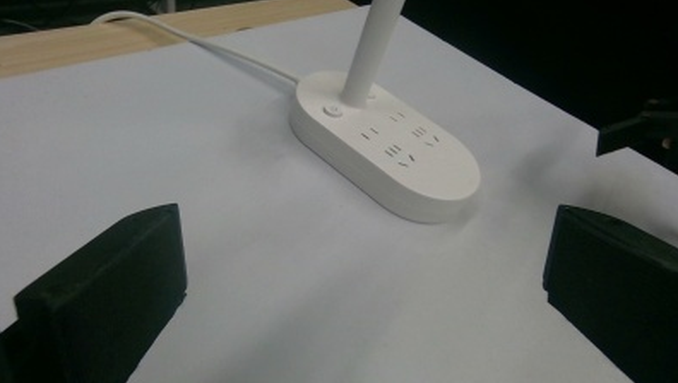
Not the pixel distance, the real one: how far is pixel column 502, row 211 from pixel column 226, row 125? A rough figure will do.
About 25 centimetres.

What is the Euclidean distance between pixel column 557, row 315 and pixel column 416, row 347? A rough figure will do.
About 12 centimetres.

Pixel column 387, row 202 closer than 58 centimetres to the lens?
Yes.

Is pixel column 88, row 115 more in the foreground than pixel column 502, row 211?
Yes.

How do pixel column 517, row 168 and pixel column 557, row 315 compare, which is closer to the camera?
Pixel column 557, row 315.

